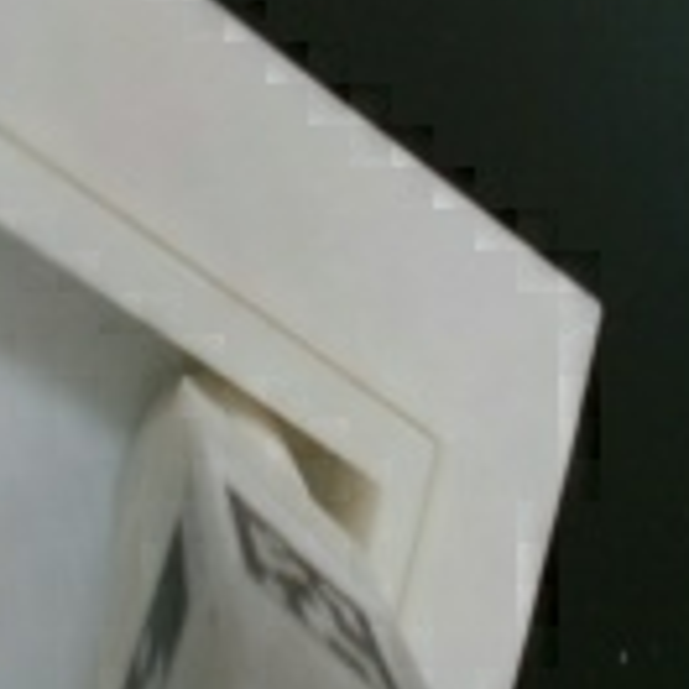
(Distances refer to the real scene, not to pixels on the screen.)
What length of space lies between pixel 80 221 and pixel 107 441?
34mm

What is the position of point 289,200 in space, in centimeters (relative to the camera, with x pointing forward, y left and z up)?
(12.0, 0.8, 1.2)

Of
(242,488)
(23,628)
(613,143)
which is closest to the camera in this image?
(242,488)

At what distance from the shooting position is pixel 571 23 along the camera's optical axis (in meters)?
0.158

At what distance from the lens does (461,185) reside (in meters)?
0.156

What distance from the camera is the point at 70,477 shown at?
0.140 metres

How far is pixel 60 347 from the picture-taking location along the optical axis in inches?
5.42

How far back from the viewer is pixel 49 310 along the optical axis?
0.449 ft

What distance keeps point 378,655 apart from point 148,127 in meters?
0.053

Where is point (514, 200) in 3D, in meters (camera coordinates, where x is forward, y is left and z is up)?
(0.159, -0.032, 0.015)

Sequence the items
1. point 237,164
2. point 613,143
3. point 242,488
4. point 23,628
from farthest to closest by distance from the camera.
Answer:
point 613,143, point 23,628, point 237,164, point 242,488

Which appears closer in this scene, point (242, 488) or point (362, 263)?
point (242, 488)

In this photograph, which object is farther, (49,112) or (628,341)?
(628,341)

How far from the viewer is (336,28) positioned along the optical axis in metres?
0.148

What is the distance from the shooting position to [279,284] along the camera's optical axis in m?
0.121

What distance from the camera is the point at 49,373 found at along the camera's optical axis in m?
0.138

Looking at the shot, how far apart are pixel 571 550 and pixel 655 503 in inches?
0.72

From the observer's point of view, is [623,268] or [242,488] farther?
[623,268]

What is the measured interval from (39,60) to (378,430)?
5.7cm

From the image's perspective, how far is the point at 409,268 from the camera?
12.5 cm

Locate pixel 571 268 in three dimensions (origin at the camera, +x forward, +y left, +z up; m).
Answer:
(0.163, -0.043, 0.008)

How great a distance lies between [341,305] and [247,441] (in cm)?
1.8

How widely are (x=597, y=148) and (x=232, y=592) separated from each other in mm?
113
